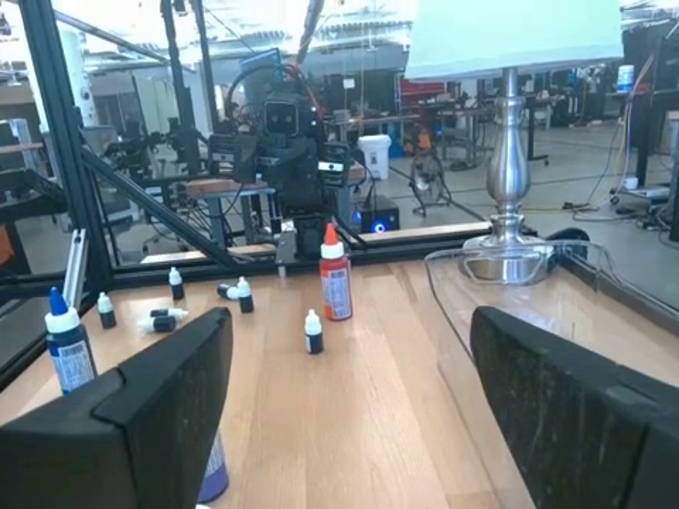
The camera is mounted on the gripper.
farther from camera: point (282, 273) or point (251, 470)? point (282, 273)
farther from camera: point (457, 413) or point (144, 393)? point (457, 413)
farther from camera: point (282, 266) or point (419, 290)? point (282, 266)
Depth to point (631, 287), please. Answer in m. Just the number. 0.543
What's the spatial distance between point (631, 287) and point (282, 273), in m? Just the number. 0.473
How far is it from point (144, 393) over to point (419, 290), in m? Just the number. 0.592
